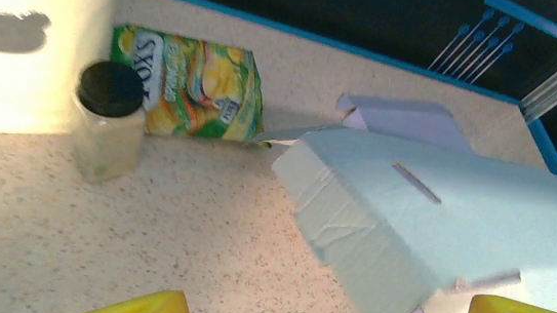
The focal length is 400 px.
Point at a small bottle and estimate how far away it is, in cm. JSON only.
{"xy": [109, 96], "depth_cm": 27.4}
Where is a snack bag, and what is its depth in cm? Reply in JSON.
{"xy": [202, 84], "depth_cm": 41.0}
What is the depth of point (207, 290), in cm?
34.1
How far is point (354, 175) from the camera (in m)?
0.188
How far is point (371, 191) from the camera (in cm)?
17.6
